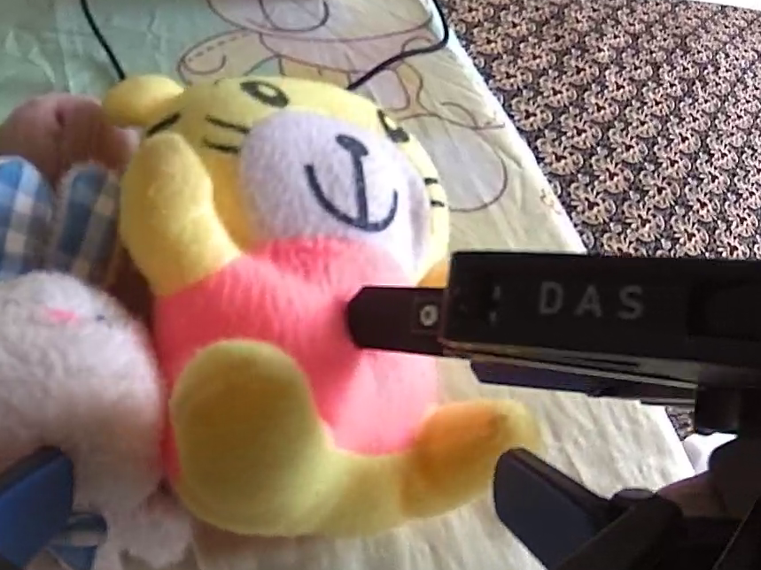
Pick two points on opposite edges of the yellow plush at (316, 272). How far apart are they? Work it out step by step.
True span ≈ 15.4 cm
Edge pixels: (279, 78), (367, 533)
Apparent span = √((367 - 279)² + (533 - 78)²) = 463 px
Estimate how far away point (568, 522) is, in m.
0.104
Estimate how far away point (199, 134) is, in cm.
20.1
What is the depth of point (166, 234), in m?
0.181
